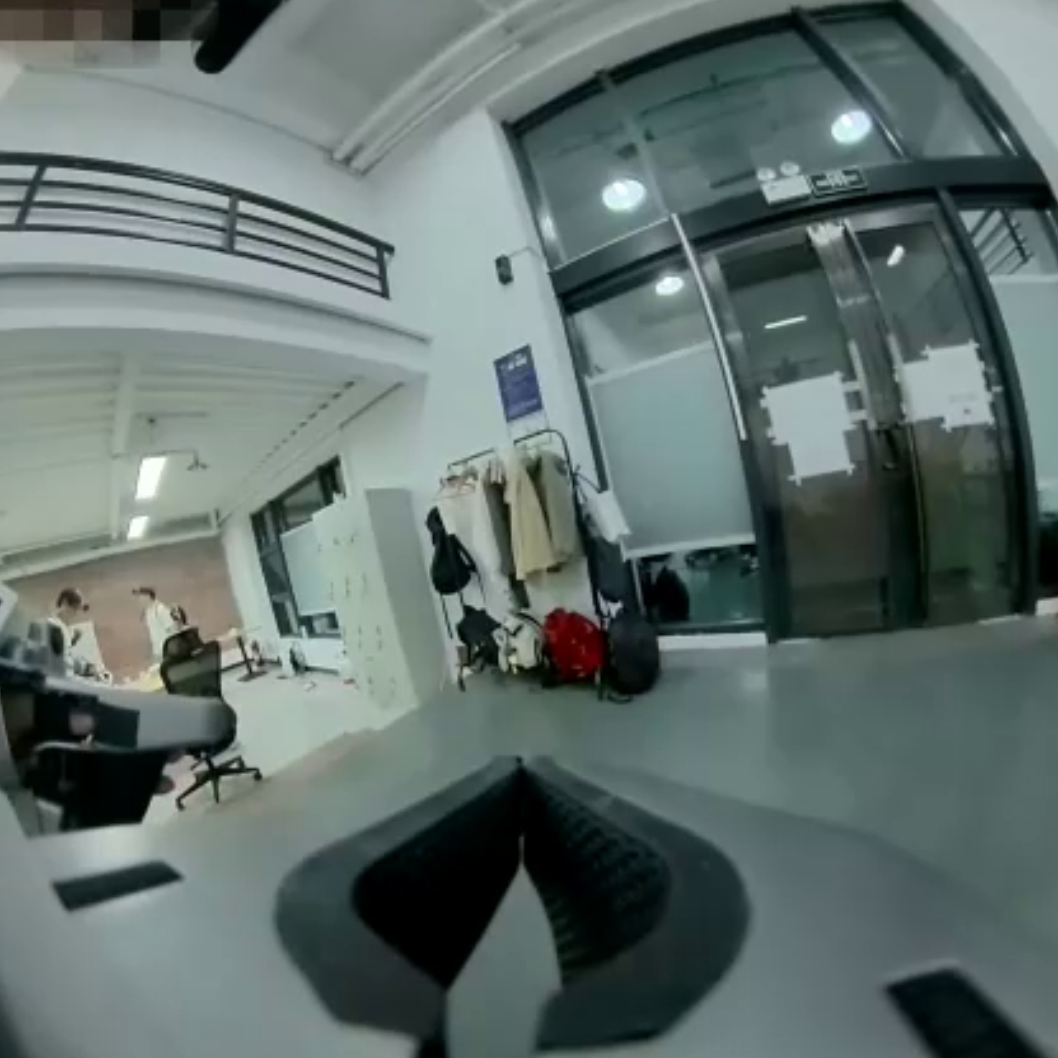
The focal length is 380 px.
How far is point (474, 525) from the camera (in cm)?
228.6
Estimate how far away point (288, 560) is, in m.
5.39
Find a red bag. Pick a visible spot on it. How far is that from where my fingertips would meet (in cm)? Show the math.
Where the fingertips would meet: at (496, 744), depth ≈ 10.7 cm
Red bag: at (570, 637), depth ≈ 212.3 cm
Forward = object depth − fingertip depth = 212.3 − 10.7 = 201.6 cm
Right of the fingertips ≈ 29.2 cm
Down from the fingertips ≈ 35.4 cm
Total distance = √(forward² + right² + down²) = √(201.6² + 29.2² + 35.4²) = 206.8 cm
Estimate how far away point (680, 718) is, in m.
1.67
